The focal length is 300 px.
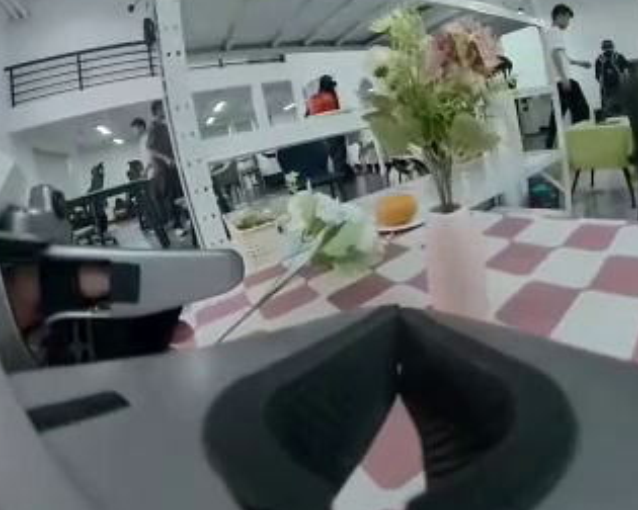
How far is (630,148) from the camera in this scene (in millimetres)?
1326

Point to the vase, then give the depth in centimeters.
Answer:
(454, 262), 25.5 centimeters

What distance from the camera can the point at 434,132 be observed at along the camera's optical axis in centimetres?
24.2

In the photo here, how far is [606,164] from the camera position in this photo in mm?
1539

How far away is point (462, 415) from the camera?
0.08 meters

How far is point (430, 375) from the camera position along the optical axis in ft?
0.32

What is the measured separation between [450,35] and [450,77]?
0.131ft

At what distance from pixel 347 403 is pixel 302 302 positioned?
1.219ft

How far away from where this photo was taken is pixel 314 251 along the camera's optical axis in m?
0.49

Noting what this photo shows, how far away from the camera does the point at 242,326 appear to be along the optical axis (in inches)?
17.70

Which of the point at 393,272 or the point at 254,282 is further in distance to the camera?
the point at 254,282

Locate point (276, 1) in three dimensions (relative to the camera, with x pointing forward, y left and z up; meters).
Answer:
(0.756, 0.181, 0.754)

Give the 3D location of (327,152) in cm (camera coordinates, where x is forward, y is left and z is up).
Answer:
(228.5, -4.1, 77.0)

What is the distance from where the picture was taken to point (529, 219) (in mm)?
448

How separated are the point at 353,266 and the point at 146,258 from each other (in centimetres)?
35.5

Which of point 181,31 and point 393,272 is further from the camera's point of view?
point 181,31

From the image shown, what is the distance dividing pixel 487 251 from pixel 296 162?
210.4 cm

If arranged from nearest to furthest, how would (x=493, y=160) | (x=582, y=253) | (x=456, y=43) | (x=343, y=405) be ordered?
(x=343, y=405) < (x=456, y=43) < (x=582, y=253) < (x=493, y=160)
